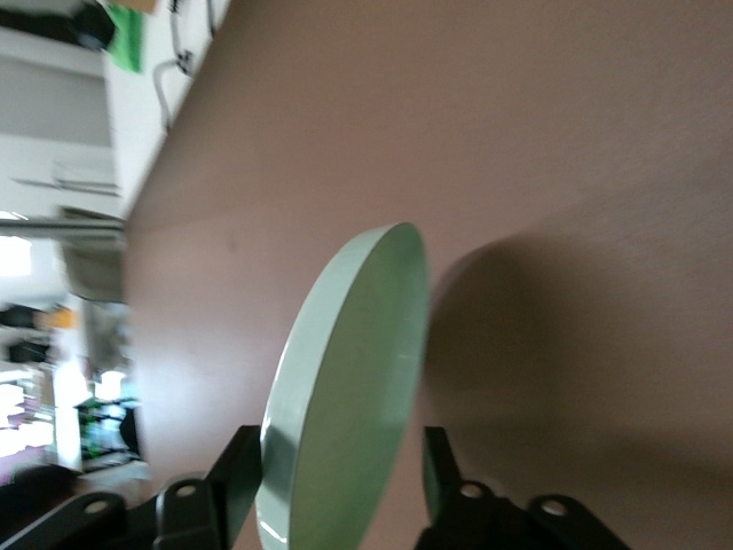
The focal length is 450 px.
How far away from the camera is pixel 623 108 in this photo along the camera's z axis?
0.666 feet

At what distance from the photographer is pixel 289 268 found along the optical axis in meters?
0.456

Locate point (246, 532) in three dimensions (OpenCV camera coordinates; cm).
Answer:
(-15.0, 30.7, 53.6)

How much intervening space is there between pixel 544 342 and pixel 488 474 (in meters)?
0.096

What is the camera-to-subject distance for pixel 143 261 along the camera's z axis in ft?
3.156

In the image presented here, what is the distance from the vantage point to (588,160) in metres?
0.216

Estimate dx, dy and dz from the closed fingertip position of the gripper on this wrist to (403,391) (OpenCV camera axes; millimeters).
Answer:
(29, 1, 88)

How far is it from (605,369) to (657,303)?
0.041m

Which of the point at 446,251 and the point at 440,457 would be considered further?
the point at 446,251

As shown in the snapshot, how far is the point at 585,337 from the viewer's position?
223 mm

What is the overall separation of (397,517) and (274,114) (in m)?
0.396

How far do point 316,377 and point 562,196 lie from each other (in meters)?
0.159

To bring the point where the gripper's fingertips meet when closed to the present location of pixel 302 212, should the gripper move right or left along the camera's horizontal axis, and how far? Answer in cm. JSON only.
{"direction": "left", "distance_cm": 5.4}

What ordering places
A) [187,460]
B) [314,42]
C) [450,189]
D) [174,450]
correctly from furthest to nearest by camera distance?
[174,450]
[187,460]
[314,42]
[450,189]

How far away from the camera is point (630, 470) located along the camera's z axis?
0.210m

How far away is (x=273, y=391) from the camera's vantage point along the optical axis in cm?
15.8

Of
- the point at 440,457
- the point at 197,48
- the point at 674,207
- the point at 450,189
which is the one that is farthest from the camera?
the point at 197,48

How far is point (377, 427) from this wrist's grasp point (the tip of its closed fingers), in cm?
6.4

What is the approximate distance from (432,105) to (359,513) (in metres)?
0.245

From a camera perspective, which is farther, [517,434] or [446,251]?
[446,251]

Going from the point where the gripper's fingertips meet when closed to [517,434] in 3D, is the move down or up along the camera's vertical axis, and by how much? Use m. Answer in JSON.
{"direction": "down", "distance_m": 0.028}

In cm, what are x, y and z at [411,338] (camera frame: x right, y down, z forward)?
(2.4, 3.4, 25.7)

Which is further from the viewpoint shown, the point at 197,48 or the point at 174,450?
the point at 174,450

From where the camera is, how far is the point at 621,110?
0.204m

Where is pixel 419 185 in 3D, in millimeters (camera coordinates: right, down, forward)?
(34, -65, 305)

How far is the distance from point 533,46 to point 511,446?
224mm

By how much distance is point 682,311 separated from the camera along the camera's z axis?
0.189m
